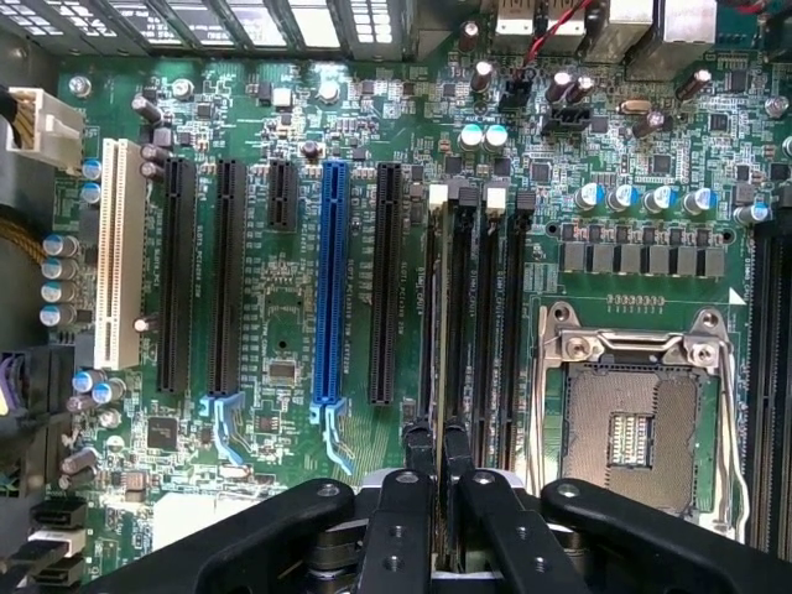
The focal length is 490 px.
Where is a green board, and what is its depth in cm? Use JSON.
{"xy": [297, 124], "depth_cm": 19.0}
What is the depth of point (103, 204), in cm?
17.7
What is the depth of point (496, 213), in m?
0.170
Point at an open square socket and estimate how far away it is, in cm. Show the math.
Pixel: (629, 427)
Edges: (529, 413), (735, 420)
Span in pixels = sqrt((735 - 529)**2 + (420 - 413)**2) = 206 px
Real span ~ 7.5 cm
Depth = focal length * real span / span in pixels = 490 * 7.5 / 206 = 17.8 cm
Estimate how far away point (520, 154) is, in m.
0.187
